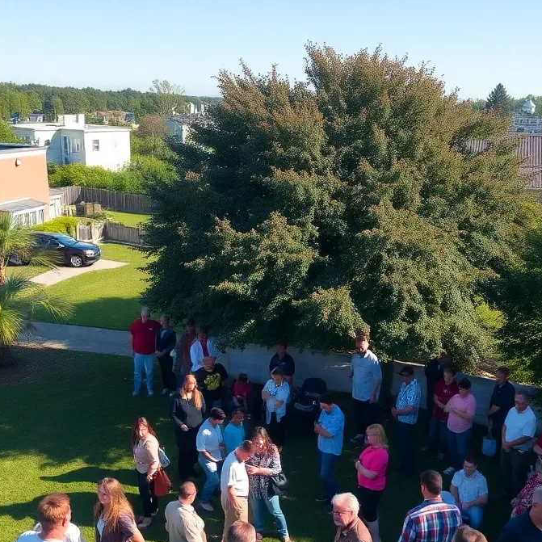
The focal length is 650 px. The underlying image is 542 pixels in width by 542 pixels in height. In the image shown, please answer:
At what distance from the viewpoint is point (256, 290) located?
402 inches

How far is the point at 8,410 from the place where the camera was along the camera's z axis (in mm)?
11286

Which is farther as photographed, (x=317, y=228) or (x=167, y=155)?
(x=167, y=155)

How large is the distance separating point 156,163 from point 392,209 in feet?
147

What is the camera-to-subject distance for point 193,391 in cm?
824

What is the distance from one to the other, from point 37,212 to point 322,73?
69.2 feet

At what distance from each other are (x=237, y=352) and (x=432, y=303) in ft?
14.2

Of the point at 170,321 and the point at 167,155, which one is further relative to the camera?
the point at 167,155

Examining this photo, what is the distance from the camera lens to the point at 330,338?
393 inches

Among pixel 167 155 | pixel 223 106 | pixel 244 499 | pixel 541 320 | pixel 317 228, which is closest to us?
pixel 244 499

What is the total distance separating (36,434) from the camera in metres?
10.3

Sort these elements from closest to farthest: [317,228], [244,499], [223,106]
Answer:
[244,499]
[317,228]
[223,106]

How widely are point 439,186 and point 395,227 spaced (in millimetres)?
1767

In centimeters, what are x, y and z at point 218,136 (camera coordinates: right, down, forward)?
(-101, -258, 1280)

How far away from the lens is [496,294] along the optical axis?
1011cm

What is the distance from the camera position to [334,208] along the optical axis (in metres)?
10.5

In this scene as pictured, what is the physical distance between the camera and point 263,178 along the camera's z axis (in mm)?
10834

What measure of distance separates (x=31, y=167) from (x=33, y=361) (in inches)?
735

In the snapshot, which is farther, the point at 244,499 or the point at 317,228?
the point at 317,228

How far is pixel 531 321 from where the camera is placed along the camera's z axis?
916 centimetres

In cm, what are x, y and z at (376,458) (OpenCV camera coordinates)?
(105, 187, 633)

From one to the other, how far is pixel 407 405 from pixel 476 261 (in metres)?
3.98

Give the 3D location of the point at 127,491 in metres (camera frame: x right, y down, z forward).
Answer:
(-1.89, 2.90, 8.38)
